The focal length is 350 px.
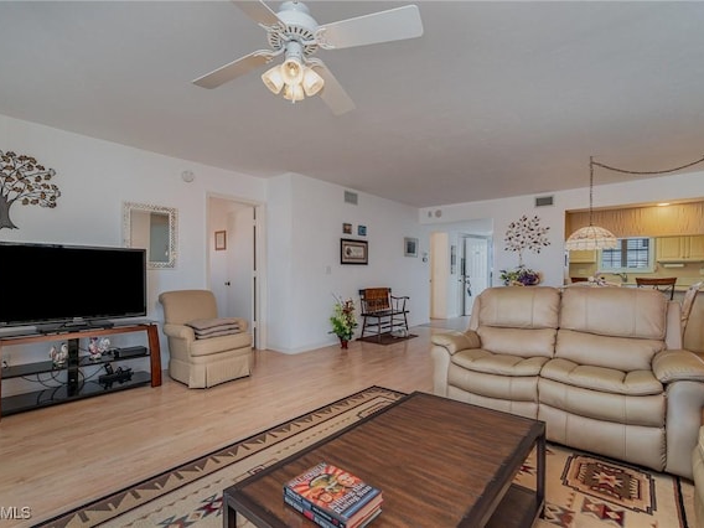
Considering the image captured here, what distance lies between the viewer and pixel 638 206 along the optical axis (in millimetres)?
5657

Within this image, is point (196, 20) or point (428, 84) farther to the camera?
point (428, 84)

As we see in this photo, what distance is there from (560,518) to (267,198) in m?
4.70

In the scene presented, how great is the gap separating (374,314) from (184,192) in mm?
3425

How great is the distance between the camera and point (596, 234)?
4.11 m

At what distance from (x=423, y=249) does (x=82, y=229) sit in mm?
6039

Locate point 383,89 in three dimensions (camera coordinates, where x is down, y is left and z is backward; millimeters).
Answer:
(-1305, -231, -2617)

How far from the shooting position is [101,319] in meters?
3.30

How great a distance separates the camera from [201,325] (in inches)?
140

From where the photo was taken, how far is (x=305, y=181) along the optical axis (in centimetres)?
507

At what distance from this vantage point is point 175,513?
5.44ft

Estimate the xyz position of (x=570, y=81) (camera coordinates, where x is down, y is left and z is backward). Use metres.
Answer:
(-1.31, -1.56, -2.54)

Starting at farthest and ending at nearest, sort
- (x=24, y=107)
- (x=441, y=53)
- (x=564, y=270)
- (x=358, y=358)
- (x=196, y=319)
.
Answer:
1. (x=564, y=270)
2. (x=358, y=358)
3. (x=196, y=319)
4. (x=24, y=107)
5. (x=441, y=53)

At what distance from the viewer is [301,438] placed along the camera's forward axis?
7.91ft

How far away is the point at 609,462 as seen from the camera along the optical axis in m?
2.19

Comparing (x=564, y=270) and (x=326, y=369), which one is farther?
(x=564, y=270)

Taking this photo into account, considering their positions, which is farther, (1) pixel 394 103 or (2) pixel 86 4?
(1) pixel 394 103

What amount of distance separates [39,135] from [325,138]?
270cm

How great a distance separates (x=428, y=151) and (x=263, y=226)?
2.57m

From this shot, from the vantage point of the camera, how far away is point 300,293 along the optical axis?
16.3ft

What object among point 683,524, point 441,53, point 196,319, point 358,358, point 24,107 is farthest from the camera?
point 358,358

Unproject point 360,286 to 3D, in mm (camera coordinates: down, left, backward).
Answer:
(398, -127, -6061)

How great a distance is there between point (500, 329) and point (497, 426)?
1571 millimetres
